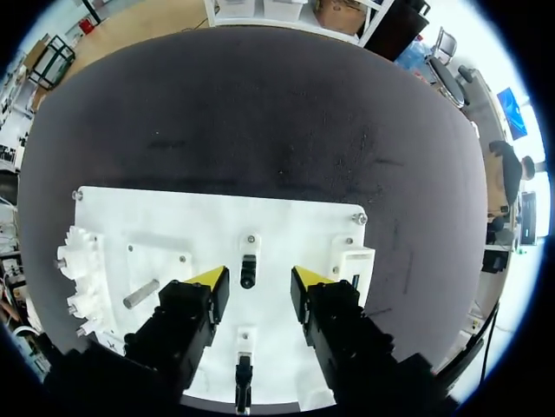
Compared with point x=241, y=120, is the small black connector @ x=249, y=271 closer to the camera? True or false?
true
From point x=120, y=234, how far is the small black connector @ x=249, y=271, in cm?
The distance is about 12.2 cm.
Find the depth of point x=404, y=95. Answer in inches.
Roughly 6.3 in.
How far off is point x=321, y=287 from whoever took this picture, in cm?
It's about 8.2 cm away.
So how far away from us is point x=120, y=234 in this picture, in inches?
Its depth is about 4.8 in.
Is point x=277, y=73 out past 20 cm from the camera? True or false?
false
